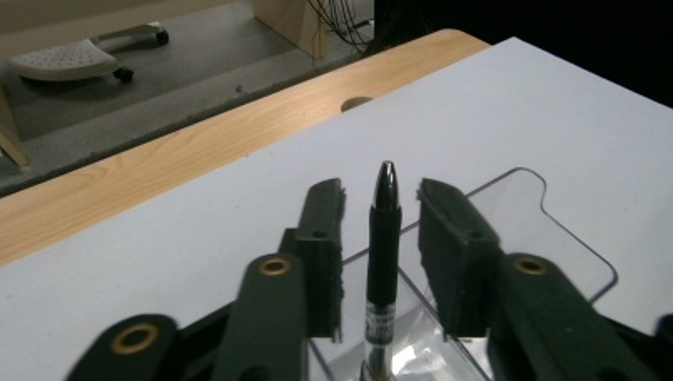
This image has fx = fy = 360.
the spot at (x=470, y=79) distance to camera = 41.0 centimetres
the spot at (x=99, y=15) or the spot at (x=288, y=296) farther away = the spot at (x=99, y=15)
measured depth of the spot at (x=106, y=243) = 26.0 centimetres
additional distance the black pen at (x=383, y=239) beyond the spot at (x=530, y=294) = 4.6 centimetres
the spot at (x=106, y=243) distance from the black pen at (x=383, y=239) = 23.5 centimetres
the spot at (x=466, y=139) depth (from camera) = 34.2 centimetres
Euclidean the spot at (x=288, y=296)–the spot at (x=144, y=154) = 34.0 centimetres
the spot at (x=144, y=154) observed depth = 35.0 centimetres
